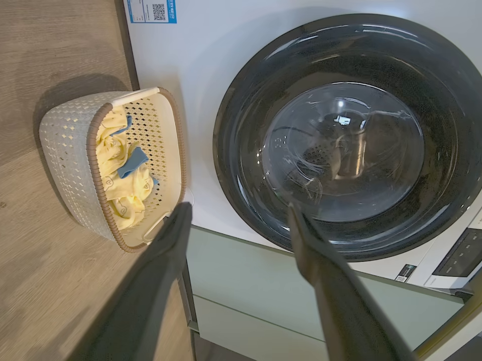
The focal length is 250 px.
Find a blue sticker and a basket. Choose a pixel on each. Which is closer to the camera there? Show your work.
Blue sticker: at (144, 14), depth ≈ 47.6 cm
Basket: at (71, 122), depth ≈ 36.0 cm
Compare the depths: 36.0 < 47.6
Answer: basket
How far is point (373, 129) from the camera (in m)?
0.455
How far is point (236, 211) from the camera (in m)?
0.600
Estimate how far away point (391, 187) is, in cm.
49.0
